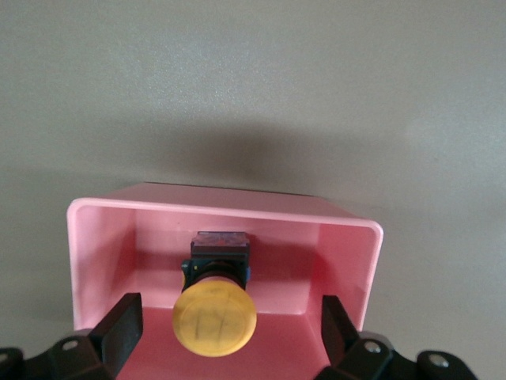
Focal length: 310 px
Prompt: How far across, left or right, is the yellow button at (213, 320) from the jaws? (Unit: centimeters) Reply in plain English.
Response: The arm's lateral step to align the jaws with the yellow button at (213, 320) is 0.8 centimeters to the left.

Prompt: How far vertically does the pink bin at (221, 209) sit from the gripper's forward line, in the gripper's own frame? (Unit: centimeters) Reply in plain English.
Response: In the eye-in-hand camera, the up/down gap between the gripper's aim and the pink bin at (221, 209) is 5.4 centimeters up.

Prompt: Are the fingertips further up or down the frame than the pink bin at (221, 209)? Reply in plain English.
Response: The fingertips are further down in the frame.

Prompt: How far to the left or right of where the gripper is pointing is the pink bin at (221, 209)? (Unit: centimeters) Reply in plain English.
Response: The left-right offset of the pink bin at (221, 209) with respect to the end effector is 0.4 centimeters to the left.

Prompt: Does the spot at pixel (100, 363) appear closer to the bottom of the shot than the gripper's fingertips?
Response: Yes.

